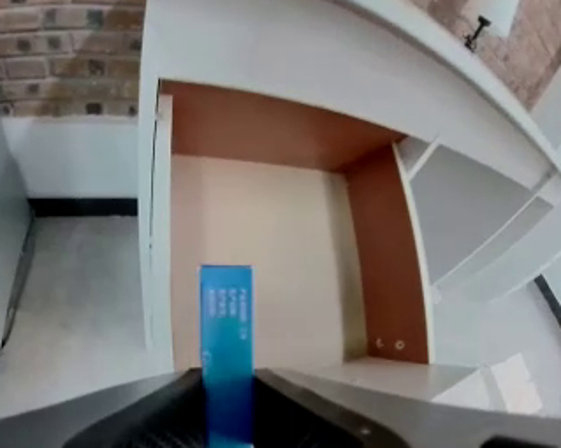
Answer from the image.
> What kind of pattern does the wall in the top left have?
It has rows of brown bricks with pale mortar lines between them.
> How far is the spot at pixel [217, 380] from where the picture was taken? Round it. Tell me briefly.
Somewhere near 4 inches.
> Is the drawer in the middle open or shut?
open
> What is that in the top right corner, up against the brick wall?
a lamp with a white shade
